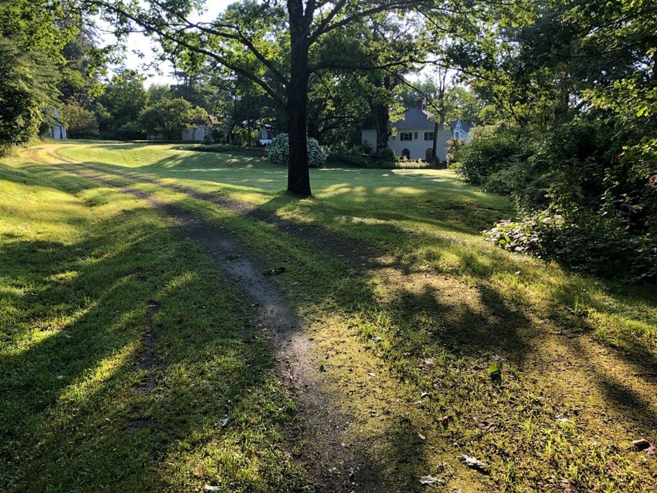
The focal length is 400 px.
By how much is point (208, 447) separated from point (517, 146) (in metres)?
20.9

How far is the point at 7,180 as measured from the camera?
13.5 m

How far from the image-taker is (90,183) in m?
17.5

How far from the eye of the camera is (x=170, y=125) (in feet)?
199

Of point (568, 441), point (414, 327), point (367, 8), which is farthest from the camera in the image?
point (367, 8)

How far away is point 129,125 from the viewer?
6084cm

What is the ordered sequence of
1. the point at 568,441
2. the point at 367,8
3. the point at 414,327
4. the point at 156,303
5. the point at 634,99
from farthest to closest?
1. the point at 367,8
2. the point at 634,99
3. the point at 156,303
4. the point at 414,327
5. the point at 568,441

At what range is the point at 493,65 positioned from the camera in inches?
472

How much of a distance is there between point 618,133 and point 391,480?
857cm

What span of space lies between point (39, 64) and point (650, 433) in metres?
31.6

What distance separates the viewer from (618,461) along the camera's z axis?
8.82 feet

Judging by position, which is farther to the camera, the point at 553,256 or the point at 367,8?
the point at 367,8

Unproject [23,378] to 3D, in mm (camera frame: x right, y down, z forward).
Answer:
(-2943, 1272, 3838)

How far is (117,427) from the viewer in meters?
3.21

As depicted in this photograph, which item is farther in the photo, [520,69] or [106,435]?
[520,69]

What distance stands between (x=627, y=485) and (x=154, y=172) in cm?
2687

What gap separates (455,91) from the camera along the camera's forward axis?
30266 mm

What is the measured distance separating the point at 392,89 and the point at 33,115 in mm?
19595

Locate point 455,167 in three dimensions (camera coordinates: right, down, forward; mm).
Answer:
(8370, -5234, 26281)

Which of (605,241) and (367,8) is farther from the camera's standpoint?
(367,8)

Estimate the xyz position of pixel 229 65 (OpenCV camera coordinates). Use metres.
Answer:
(-3.50, -6.40, 14.04)

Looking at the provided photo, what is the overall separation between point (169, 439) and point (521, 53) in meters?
7.64

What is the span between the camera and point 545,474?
8.71 feet
